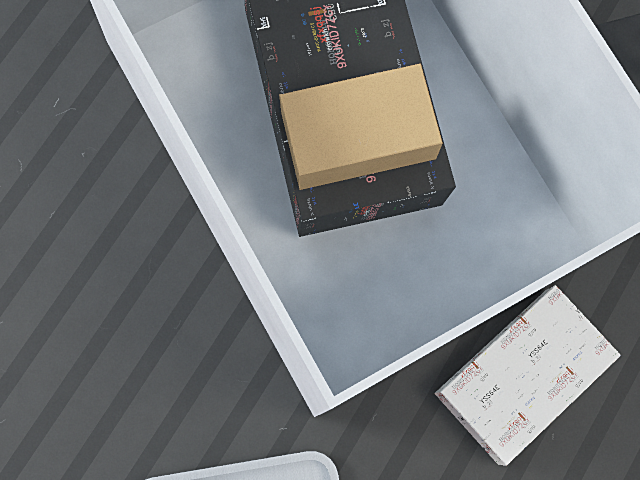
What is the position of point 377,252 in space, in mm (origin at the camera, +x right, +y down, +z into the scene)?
(52, 11, 848)

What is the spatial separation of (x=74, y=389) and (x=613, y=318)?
487mm

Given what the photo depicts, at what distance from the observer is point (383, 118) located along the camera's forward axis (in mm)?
752

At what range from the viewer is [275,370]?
82.3cm

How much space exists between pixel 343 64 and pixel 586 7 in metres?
0.272

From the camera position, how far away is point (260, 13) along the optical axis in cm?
81.8

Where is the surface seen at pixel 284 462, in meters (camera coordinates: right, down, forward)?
(-0.030, 0.190, 0.795)

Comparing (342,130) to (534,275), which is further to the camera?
(534,275)

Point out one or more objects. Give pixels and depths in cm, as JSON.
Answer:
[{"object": "box", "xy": [527, 375], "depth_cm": 80.3}]

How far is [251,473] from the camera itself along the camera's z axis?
801mm

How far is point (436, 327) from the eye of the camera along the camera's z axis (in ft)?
2.743

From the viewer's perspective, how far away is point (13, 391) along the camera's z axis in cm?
80.7

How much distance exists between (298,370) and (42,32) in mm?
422

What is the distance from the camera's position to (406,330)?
834 millimetres

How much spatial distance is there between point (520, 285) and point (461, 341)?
0.247 ft

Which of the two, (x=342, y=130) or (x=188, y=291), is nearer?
(x=342, y=130)

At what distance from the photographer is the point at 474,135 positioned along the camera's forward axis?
87.6 cm
